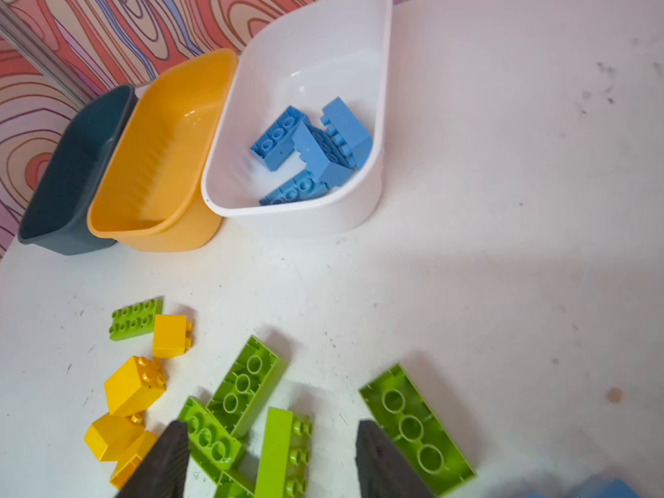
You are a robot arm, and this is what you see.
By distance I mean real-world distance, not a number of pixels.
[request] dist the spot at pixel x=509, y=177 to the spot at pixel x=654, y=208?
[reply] around 8 cm
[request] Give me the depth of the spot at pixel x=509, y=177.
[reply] around 28 cm
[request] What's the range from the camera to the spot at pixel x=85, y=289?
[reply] around 38 cm
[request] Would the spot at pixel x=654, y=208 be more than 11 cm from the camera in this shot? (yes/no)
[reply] yes
